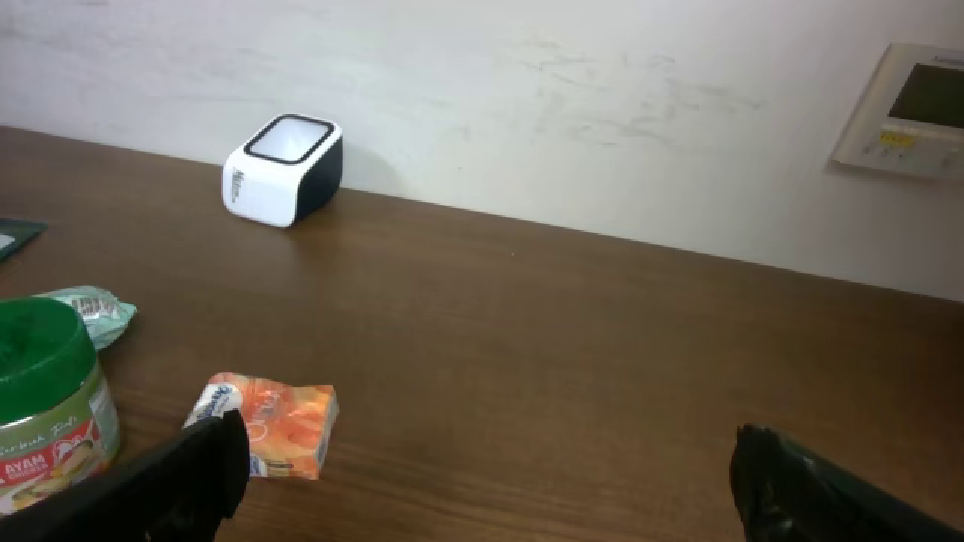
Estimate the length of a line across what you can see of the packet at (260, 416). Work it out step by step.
True span ≈ 5.3 cm
Edge pixels: (253, 474), (266, 380)
Span in pixels = √((266 - 253)² + (474 - 380)²) = 95 px
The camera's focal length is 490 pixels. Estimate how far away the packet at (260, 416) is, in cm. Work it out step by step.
Distance = focal length × true span / span in pixels = 490 × 5.3 / 95 = 27.3 cm
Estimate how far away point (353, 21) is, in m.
0.55
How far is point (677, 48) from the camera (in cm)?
51.7
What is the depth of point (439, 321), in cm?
41.7
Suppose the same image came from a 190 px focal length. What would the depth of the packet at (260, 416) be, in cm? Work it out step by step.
Distance = focal length × true span / span in pixels = 190 × 5.3 / 95 = 10.6 cm
